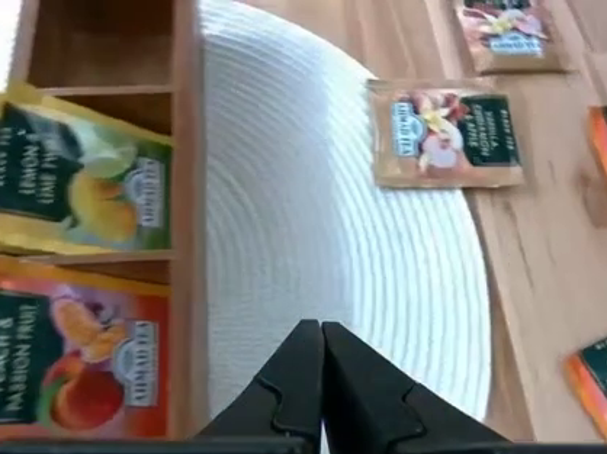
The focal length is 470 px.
Q: Width of the brown tea sachet at (445, 125) greater than 180 millimetres? True or false?
A: False.
